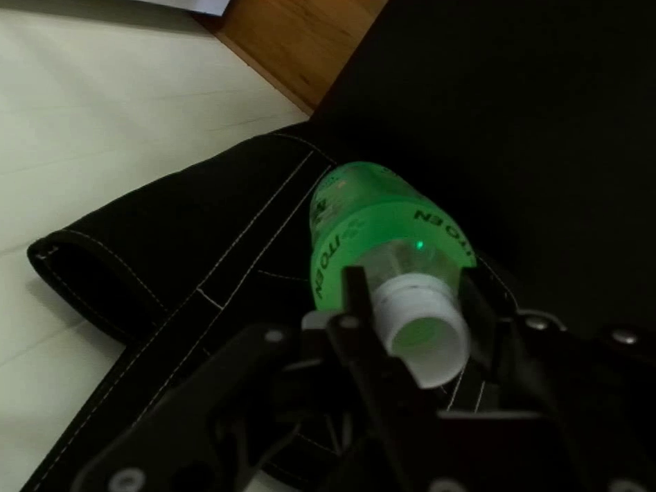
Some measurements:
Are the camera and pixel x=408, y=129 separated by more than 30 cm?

Yes

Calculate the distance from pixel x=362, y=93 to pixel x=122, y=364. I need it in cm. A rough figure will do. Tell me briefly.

Going straight from pixel x=362, y=93 to pixel x=122, y=364 covers 49 cm.

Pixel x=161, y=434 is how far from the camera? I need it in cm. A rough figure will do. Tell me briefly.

Along the camera's viewing axis, pixel x=161, y=434 is 9 cm out.

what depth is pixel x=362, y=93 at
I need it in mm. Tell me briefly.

Pixel x=362, y=93 lies at roughly 678 mm from the camera.

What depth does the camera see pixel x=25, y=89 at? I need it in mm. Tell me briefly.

Pixel x=25, y=89 is at a depth of 584 mm.

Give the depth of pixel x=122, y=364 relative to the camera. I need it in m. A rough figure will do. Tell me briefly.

Pixel x=122, y=364 is at a depth of 0.32 m.

